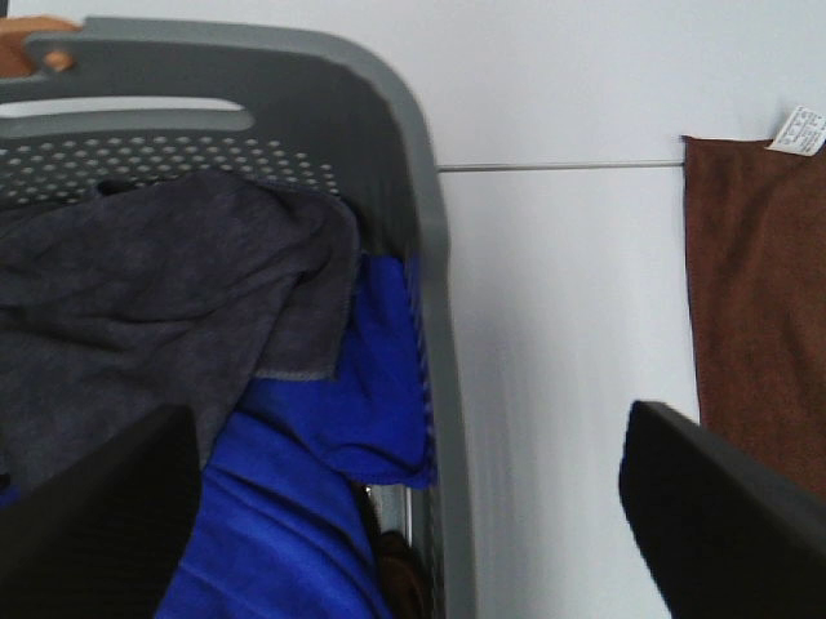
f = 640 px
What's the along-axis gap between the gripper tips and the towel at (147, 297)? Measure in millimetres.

213 millimetres

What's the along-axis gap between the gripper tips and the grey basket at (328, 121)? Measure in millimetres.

200 millimetres

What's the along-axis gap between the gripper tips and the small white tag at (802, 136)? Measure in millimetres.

325 millimetres

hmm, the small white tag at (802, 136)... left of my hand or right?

right

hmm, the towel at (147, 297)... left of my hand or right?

left

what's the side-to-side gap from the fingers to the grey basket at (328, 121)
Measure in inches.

left 1.4 inches

